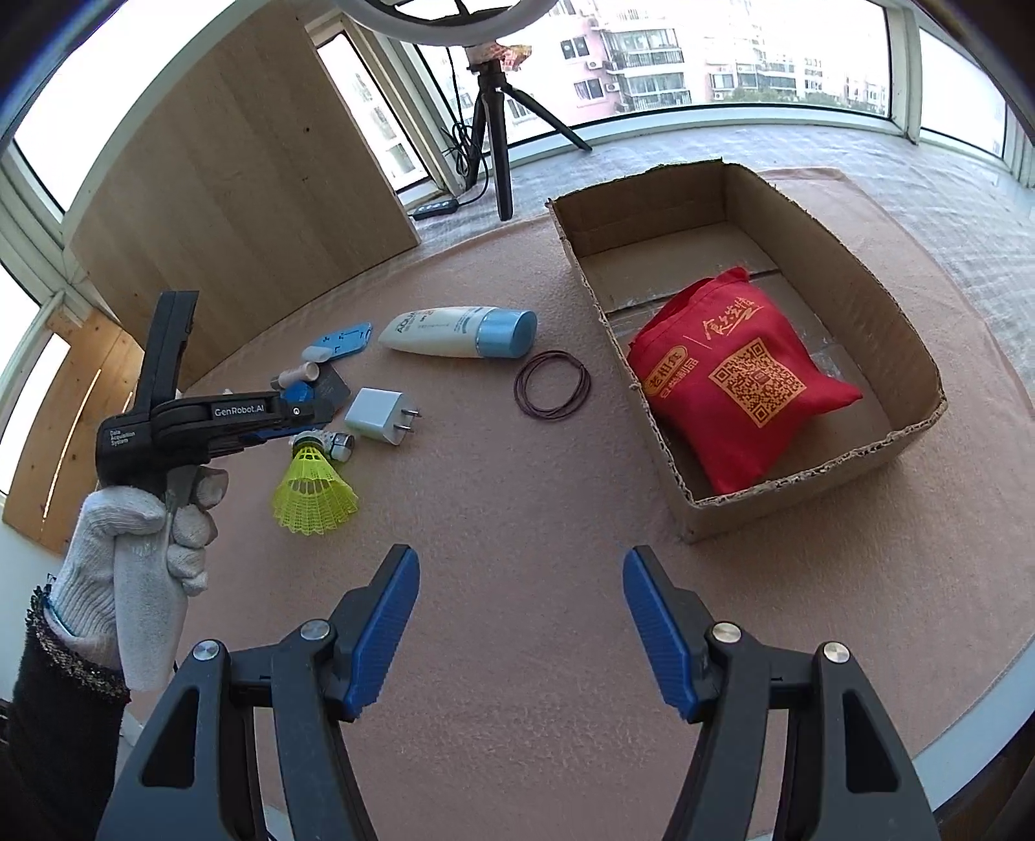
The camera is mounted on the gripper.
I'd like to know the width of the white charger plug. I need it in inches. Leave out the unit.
1.5
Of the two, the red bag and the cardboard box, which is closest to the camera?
red bag
